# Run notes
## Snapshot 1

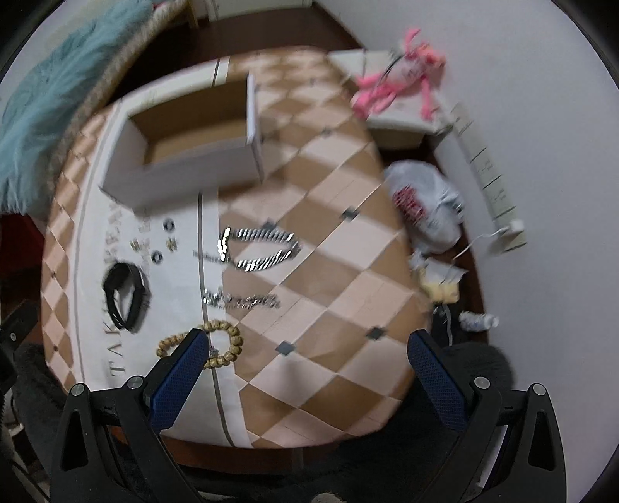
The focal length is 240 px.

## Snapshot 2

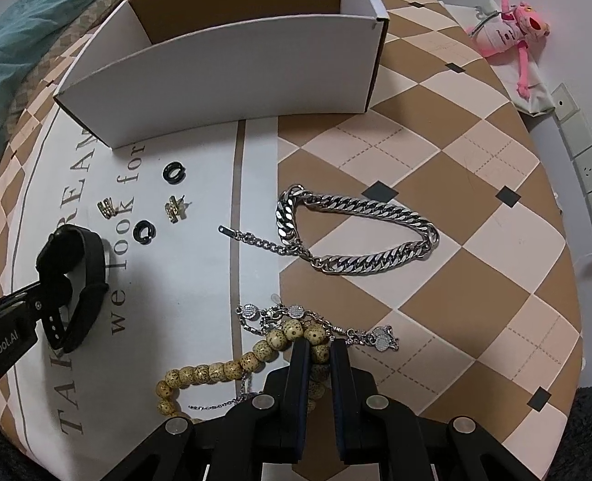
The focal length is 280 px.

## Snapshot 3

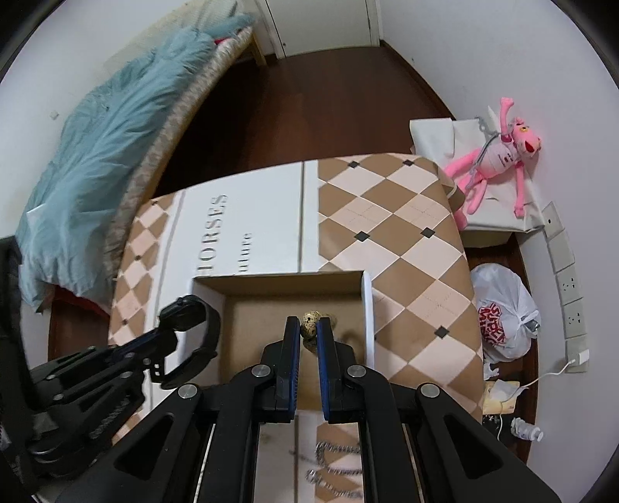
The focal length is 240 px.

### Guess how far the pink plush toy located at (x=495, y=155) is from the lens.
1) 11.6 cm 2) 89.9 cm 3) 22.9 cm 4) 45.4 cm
4

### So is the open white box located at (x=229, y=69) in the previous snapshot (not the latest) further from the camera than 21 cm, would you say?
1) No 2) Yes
1

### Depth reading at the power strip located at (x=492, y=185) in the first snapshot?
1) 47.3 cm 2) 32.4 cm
1

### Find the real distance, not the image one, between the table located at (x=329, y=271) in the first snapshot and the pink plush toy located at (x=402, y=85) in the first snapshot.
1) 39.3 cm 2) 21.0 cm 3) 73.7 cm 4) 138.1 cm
3

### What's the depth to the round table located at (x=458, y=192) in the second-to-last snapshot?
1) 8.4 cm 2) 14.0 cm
2

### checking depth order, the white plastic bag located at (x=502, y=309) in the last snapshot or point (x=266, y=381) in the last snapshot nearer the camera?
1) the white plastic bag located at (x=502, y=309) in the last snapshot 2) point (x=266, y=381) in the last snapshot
2

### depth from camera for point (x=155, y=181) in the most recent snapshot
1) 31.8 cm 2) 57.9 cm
2

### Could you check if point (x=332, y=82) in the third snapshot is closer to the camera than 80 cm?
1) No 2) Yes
1

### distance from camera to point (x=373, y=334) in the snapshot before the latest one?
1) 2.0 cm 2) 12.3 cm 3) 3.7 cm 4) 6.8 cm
2

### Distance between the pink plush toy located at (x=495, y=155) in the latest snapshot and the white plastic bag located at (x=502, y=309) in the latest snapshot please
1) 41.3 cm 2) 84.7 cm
1

